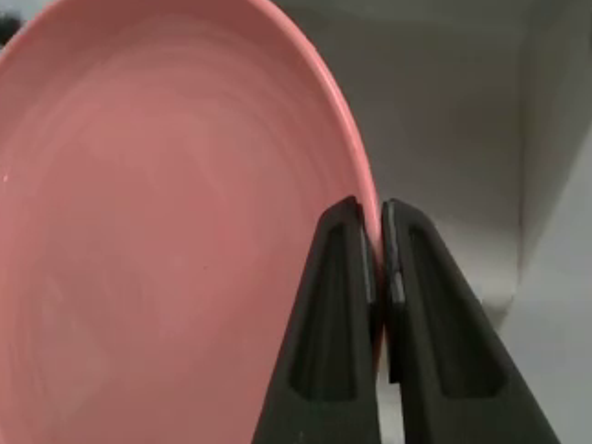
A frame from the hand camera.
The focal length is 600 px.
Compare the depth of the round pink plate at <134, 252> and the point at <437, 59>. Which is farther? The point at <437, 59> is further.
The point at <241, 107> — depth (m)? 0.161 m from the camera.
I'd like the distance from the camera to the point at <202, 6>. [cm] 16.0 cm.
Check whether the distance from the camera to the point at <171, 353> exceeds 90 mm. yep
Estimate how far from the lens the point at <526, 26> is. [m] The depth is 0.749 m.
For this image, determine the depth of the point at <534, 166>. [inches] I'd estimate 21.1 in.
